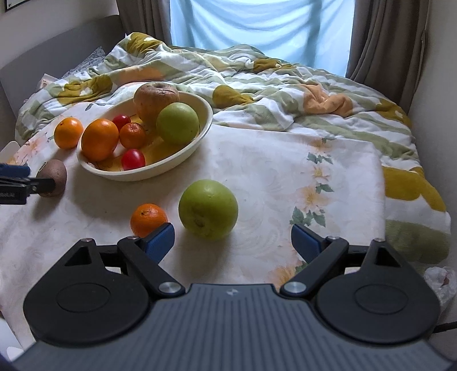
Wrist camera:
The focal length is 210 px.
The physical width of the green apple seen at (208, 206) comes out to 5.0 cm.
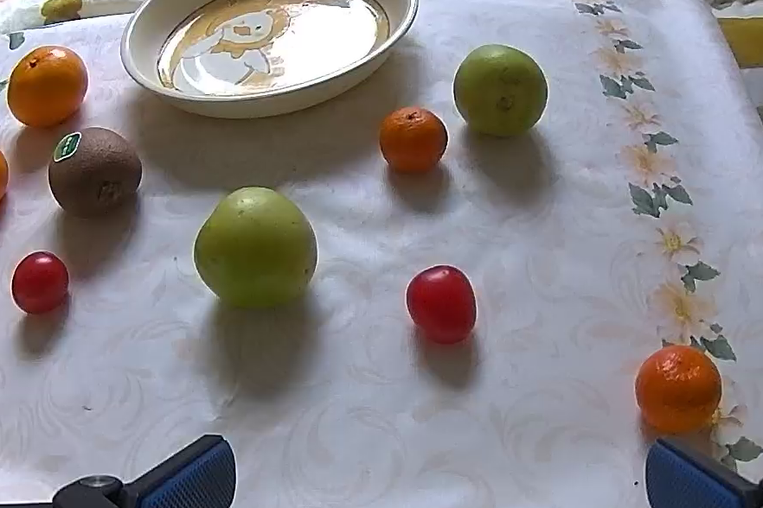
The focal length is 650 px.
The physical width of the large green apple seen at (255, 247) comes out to 5.3 cm.
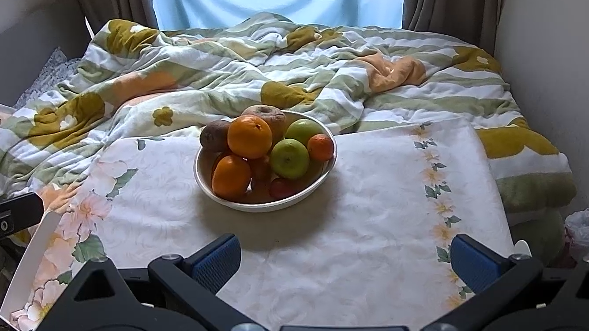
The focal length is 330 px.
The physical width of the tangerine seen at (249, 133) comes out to 5.7 cm.
